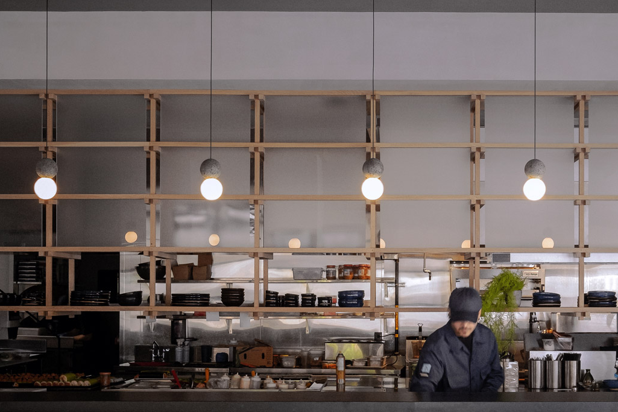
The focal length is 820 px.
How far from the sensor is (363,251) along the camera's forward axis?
6413 mm

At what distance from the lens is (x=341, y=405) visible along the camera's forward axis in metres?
3.90

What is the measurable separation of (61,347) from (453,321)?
3863 mm

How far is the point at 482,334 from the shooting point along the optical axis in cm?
494

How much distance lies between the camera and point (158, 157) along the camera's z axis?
22.1 ft

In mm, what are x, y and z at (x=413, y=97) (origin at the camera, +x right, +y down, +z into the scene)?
(838, -845, 6539)

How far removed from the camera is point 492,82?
20.4 feet

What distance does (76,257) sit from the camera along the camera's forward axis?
696cm

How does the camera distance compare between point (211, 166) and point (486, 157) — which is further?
point (486, 157)

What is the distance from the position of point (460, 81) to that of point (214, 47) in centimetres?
186

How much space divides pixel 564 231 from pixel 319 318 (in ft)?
7.46

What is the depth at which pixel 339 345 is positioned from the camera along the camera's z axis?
7.05 m

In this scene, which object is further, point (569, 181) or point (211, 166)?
point (569, 181)

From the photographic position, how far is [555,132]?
6445 mm

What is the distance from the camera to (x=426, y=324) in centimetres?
729

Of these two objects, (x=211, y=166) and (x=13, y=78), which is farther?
(x=13, y=78)

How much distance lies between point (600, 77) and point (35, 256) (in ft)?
15.3

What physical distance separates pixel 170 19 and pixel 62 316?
277 cm

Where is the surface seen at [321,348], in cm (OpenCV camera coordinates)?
(12, 128, 727)

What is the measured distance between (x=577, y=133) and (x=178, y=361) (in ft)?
12.5

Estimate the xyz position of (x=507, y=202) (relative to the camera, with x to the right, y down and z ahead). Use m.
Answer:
(1.59, -0.02, 6.45)
